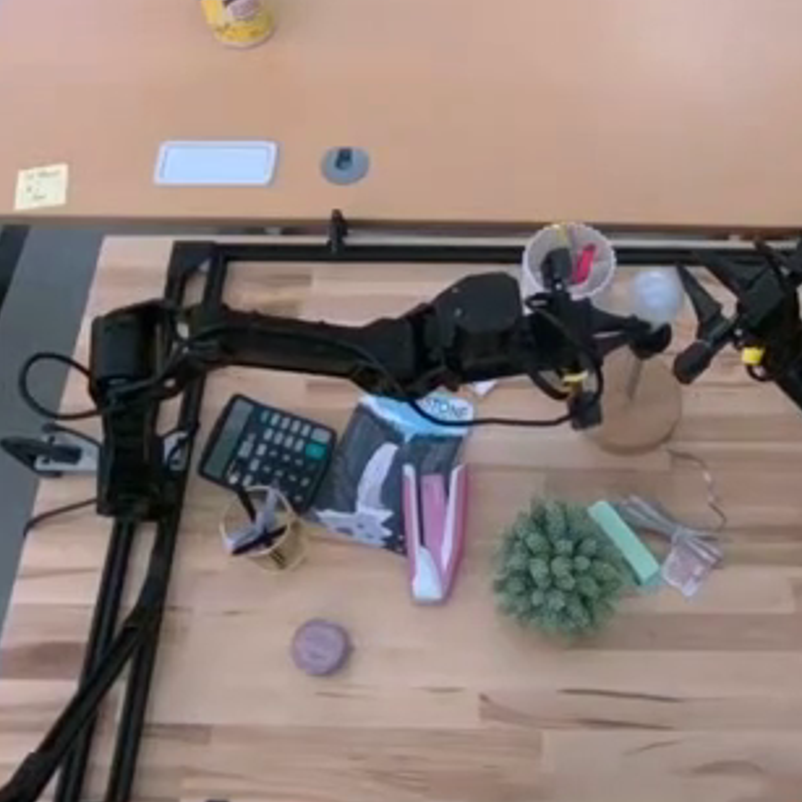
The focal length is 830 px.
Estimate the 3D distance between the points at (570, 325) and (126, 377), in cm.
38.6
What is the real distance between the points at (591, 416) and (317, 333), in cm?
27.0
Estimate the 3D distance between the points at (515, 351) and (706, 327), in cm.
19.0
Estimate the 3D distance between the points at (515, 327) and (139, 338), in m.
0.339
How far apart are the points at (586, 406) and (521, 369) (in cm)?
7.4
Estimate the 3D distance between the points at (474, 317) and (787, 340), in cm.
30.2
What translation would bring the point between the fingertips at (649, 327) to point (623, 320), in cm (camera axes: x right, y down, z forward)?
-2.9, -0.7, -1.5
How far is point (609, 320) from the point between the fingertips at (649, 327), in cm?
4.8
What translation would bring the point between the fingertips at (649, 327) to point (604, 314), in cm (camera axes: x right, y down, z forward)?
-4.8, -1.2, -2.2
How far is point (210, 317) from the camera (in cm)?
70.6
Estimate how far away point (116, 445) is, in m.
0.842
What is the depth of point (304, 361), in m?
0.750
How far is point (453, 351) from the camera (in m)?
0.773
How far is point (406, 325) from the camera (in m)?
0.803
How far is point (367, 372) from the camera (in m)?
0.780
